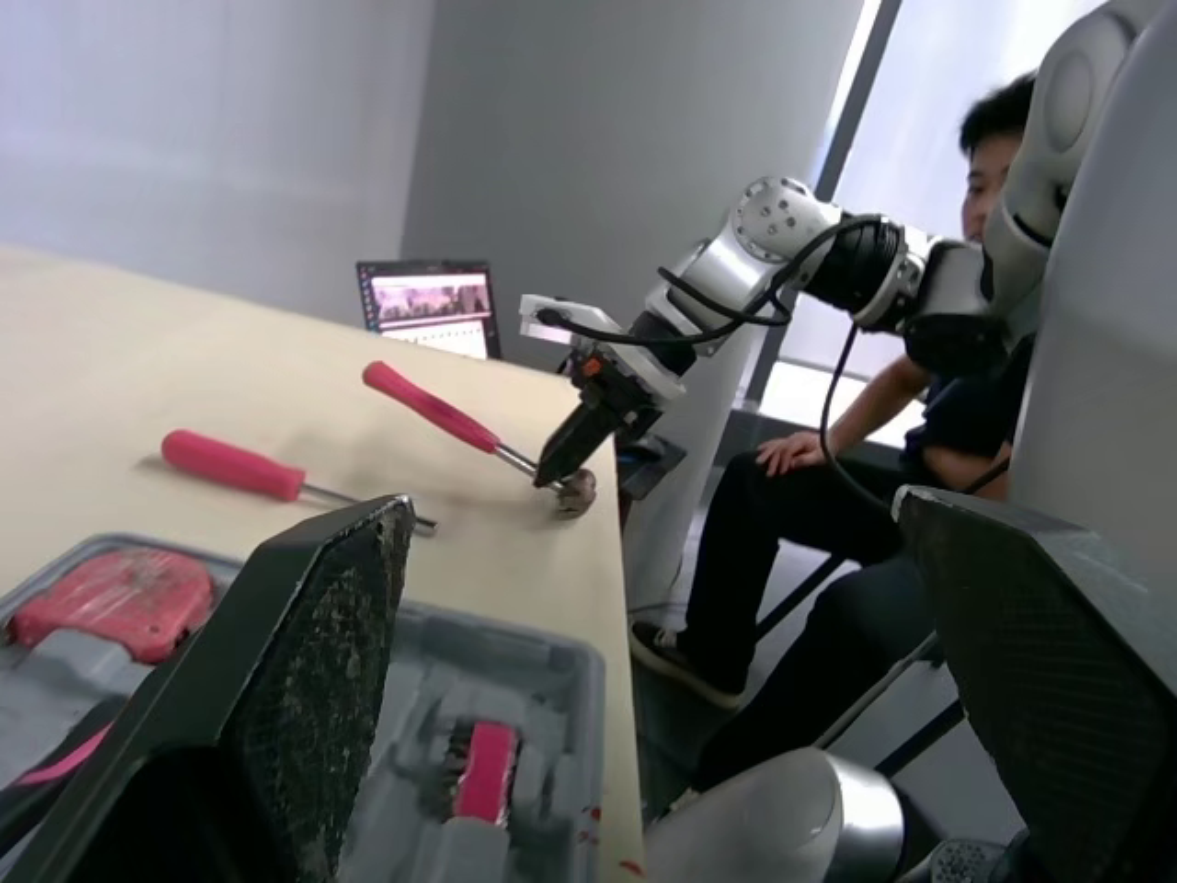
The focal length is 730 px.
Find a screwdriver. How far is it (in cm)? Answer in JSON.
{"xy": [234, 468], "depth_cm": 42.6}
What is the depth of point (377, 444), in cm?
52.9
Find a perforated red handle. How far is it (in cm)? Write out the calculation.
Position in the image: (381, 378)
Edge pixels: (366, 368), (497, 446)
Apparent size = sqrt((497 - 366)^2 + (446 - 368)^2) = 152 px
True size ≈ 10.4 cm
Depth = focal length * true size / apparent size = 730 * 10.4 / 152 = 49.9 cm
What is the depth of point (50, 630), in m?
0.27
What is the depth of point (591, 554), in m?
0.46
